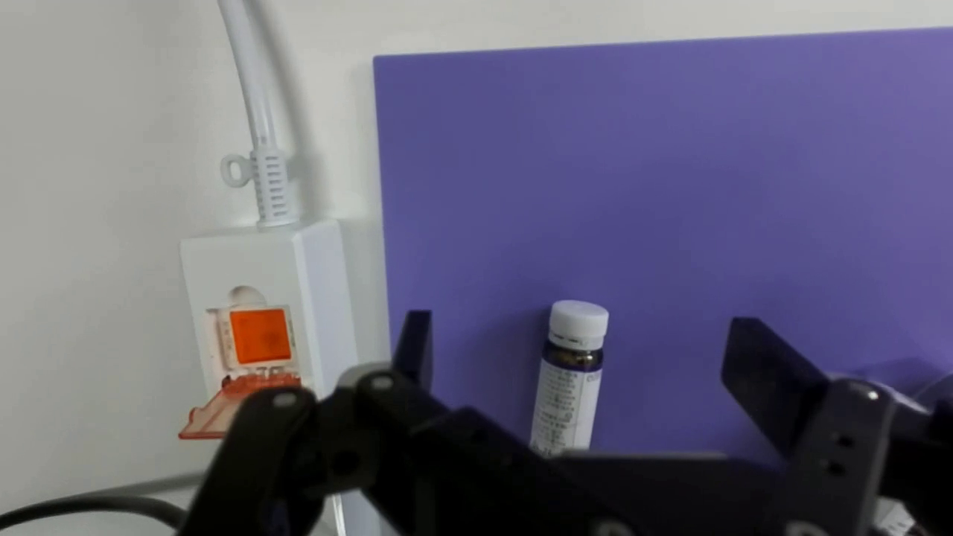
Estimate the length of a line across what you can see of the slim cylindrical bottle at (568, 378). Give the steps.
Actual size ~ 2.3 cm
Opposite edges: (539, 374), (600, 383)
Size in pixels = sqrt((600 - 539)**2 + (383 - 374)**2) = 62 px
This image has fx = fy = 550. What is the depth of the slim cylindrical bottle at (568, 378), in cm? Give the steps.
Distance = focal length * actual size / size in pixels = 550 * 2.3 / 62 = 20.4 cm
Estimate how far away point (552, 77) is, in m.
0.206
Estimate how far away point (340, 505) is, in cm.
21.5
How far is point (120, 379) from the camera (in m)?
0.256
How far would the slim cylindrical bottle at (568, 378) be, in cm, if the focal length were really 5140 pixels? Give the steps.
Distance = focal length * actual size / size in pixels = 5140 * 2.3 / 62 = 190.7 cm
